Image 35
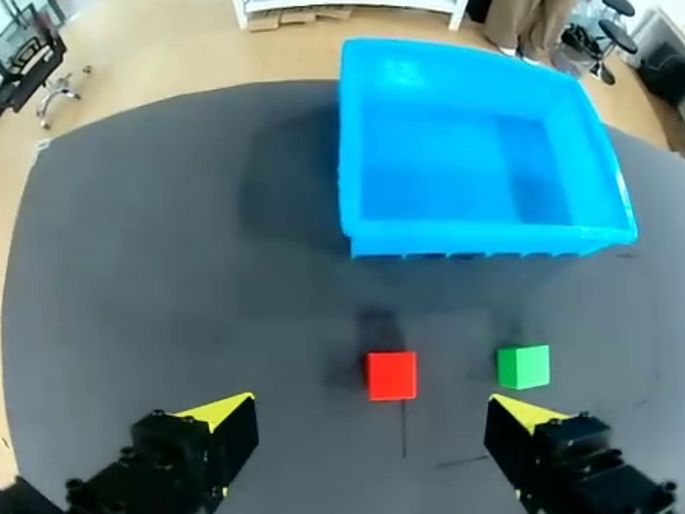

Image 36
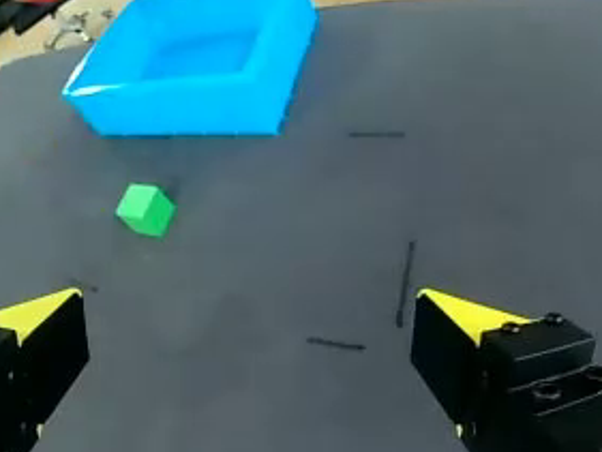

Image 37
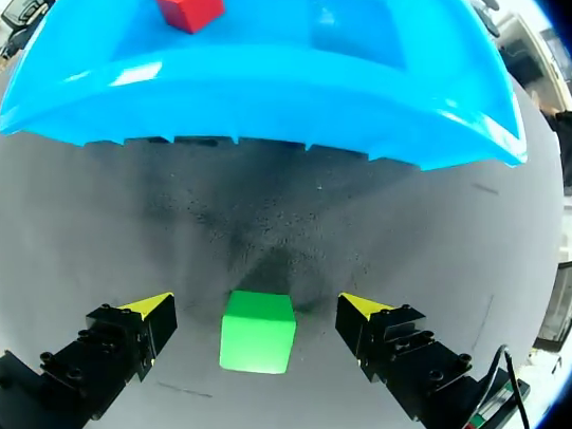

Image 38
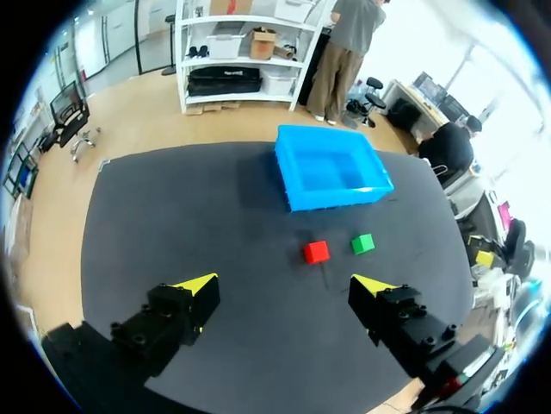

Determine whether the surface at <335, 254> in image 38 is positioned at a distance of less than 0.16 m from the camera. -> Nope.
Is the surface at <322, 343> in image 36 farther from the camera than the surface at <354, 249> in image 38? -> Nope.
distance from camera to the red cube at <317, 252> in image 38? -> 0.280 m.
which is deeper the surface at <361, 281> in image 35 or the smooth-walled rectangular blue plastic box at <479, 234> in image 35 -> The surface at <361, 281> in image 35.
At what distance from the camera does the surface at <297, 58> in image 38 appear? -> 1.247 m.
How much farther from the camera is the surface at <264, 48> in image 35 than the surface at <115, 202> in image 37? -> 1.148 m.
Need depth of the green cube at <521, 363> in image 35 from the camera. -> 0.184 m.
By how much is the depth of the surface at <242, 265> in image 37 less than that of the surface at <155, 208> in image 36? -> 0.243 m.
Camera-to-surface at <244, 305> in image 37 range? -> 0.089 m.
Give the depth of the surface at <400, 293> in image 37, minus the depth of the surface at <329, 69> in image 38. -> -1.107 m.
